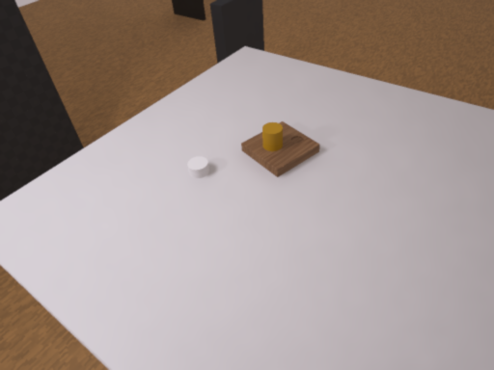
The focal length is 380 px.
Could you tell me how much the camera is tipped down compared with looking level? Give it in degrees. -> approx. 44 deg
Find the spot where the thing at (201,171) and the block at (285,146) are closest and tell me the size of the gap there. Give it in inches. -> approx. 4 in
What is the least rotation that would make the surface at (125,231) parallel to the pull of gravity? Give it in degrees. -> approx. 90 deg
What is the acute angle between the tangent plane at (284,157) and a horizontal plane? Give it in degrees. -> approx. 0 deg
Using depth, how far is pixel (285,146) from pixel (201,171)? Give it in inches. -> approx. 8 in
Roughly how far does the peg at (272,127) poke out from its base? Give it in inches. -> approx. 2 in
